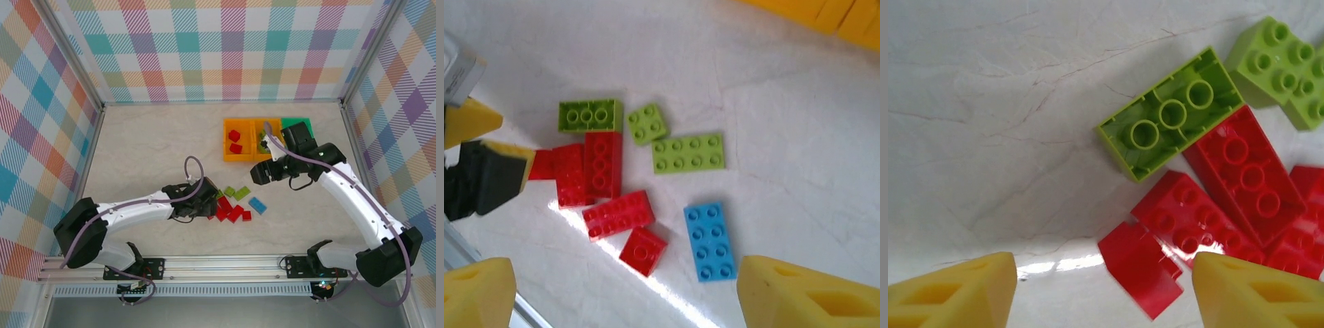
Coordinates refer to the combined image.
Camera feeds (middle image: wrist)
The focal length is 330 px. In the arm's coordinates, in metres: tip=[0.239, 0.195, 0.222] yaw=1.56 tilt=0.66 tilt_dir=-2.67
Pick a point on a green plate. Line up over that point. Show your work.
Green plate: at (688, 152)
Spot straight below the gripper: (703, 218)
Error right in the image ≈ -0.012 m
Error up in the image ≈ 0.058 m
Image right, in the arm's axes = (cos(yaw), sin(yaw)) = (cos(1.56), sin(1.56)) = (0.011, 1.000)
Image up, in the arm's axes = (-sin(yaw), cos(yaw)) = (-1.000, 0.011)
Move = error right × image right + error up × image up = -0.012 × (0.011, 1.000) + 0.058 × (-1.000, 0.011) = (-0.058, -0.011) m
Goal = tip + move = (0.239, 0.195) + (-0.058, -0.011) = (0.181, 0.184) m
Length of the move = √((-0.058)² + (-0.011)²) = 0.059 m
Lined up before moving (within 0.02 m)? 0.059 ≥ 0.02, so no
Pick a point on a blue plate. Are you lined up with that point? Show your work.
Blue plate: at (710, 242)
Spot straight below the gripper: (703, 218)
Error right in the image ≈ 0.005 m
Error up in the image ≈ -0.020 m
Image right, in the arm's axes = (cos(yaw), sin(yaw)) = (cos(1.56), sin(1.56)) = (0.011, 1.000)
Image up, in the arm's axes = (-sin(yaw), cos(yaw)) = (-1.000, 0.011)
Move = error right × image right + error up × image up = 0.005 × (0.011, 1.000) + (-0.020) × (-1.000, 0.011) = (0.020, 0.005) m
Goal = tip + move = (0.239, 0.195) + (0.020, 0.005) = (0.259, 0.200) m
Length of the move = √(0.020² + 0.005²) = 0.021 m
Lined up (within 0.02 m)? 0.021 ≥ 0.02, so no
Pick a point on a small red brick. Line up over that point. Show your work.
Small red brick: at (642, 250)
Spot straight below the gripper: (703, 218)
Error right in the image ≈ -0.055 m
Error up in the image ≈ -0.030 m
Image right, in the arm's axes = (cos(yaw), sin(yaw)) = (cos(1.56), sin(1.56)) = (0.011, 1.000)
Image up, in the arm's axes = (-sin(yaw), cos(yaw)) = (-1.000, 0.011)
Move = error right × image right + error up × image up = -0.055 × (0.011, 1.000) + (-0.030) × (-1.000, 0.011) = (0.029, -0.055) m
Goal = tip + move = (0.239, 0.195) + (0.029, -0.055) = (0.268, 0.140) m
Length of the move = √(0.029² + (-0.055)²) = 0.062 m
Lined up before moving (within 0.02 m)? 0.062 ≥ 0.02, so no
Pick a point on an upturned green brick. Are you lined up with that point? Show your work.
Upturned green brick: at (590, 115)
Spot straight below the gripper: (703, 218)
Error right in the image ≈ -0.108 m
Error up in the image ≈ 0.100 m
Image right, in the arm's axes = (cos(yaw), sin(yaw)) = (cos(1.56), sin(1.56)) = (0.011, 1.000)
Image up, in the arm's axes = (-sin(yaw), cos(yaw)) = (-1.000, 0.011)
Move = error right × image right + error up × image up = -0.108 × (0.011, 1.000) + 0.100 × (-1.000, 0.011) = (-0.101, -0.107) m
Goal = tip + move = (0.239, 0.195) + (-0.101, -0.107) = (0.138, 0.088) m
Length of the move = √((-0.101)² + (-0.107)²) = 0.147 m
Lined up (within 0.02 m)? 0.147 ≥ 0.02, so no
